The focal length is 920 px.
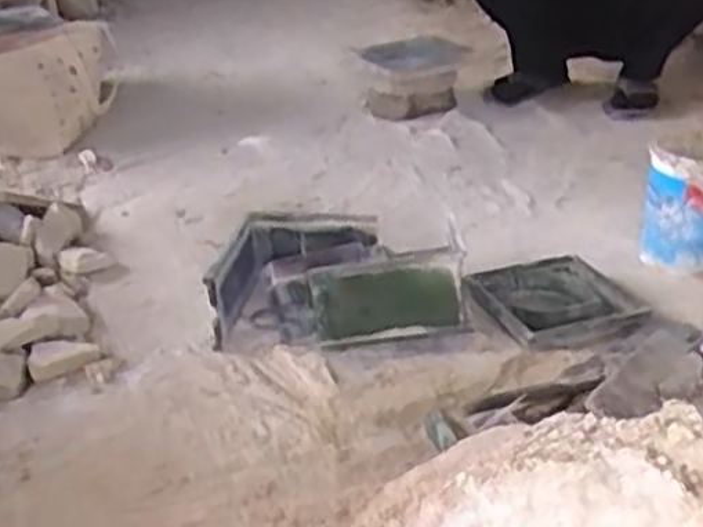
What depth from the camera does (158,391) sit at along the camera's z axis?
119.5 centimetres

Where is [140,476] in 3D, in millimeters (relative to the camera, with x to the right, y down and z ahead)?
(-244, 247, 1036)

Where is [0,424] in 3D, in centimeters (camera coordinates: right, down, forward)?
(-45.1, 20.7, 114.6)

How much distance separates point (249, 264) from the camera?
1396mm

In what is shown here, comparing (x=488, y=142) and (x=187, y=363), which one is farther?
(x=488, y=142)

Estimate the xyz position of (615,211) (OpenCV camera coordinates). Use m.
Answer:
(0.460, -0.089, 1.642)

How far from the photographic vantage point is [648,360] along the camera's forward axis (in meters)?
1.16

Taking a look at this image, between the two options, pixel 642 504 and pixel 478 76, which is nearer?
pixel 642 504

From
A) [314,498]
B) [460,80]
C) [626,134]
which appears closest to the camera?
[314,498]

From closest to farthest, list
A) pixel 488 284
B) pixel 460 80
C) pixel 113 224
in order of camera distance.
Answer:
1. pixel 488 284
2. pixel 113 224
3. pixel 460 80

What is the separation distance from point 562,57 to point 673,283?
98.5cm

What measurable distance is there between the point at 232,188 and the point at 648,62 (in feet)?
3.37

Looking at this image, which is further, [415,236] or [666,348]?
[415,236]

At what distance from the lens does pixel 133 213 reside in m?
1.66

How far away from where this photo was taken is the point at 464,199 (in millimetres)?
1754

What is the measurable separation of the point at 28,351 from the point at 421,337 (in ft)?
1.77

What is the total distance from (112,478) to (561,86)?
1.57 m

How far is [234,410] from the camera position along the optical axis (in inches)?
44.75

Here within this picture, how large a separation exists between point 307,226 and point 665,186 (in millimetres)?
537

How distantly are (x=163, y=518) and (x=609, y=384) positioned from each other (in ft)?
1.84

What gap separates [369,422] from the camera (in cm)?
111.1

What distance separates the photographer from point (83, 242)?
5.085 ft

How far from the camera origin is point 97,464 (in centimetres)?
106.7
